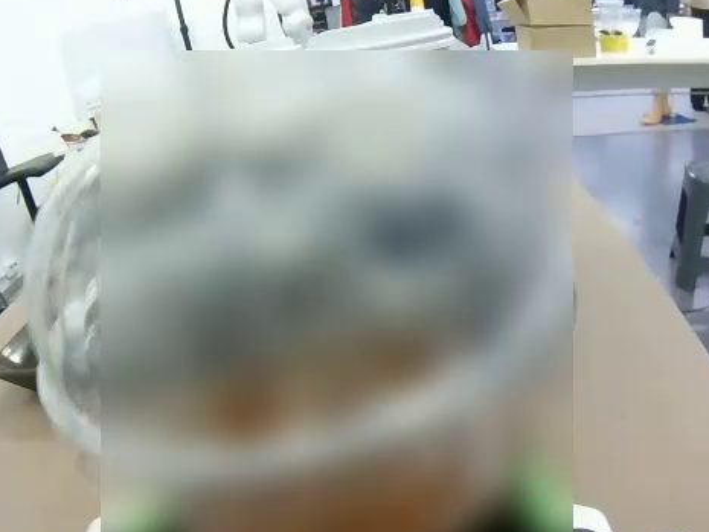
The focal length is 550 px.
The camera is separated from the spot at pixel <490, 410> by 0.08 m.
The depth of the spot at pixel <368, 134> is 0.09 m.
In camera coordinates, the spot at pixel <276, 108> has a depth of 0.09 m.
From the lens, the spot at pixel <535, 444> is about 0.08 m away.
